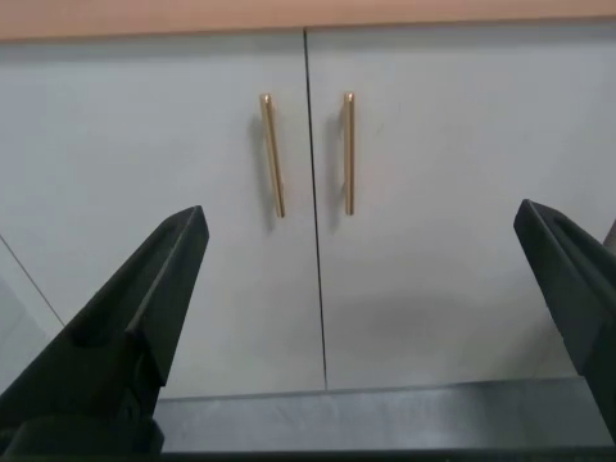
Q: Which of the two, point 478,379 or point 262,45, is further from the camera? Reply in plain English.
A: My answer is point 478,379.
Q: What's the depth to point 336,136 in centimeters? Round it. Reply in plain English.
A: It's roughly 40cm from the lens.
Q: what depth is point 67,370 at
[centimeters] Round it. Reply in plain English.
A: 8cm, roughly.
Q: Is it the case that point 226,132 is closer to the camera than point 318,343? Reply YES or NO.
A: YES
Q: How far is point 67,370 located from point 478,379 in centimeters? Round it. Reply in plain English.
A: Close to 77cm.
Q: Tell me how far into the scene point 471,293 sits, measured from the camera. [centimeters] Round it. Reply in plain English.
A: The depth is 56cm.
